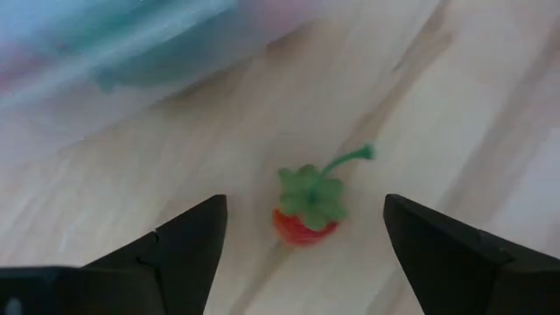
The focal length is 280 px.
**Question:** How far laterally do the gripper fingers have to travel to be aligned with the small toy strawberry at pixel column 306, row 210?
**Answer:** Left 0.1 cm

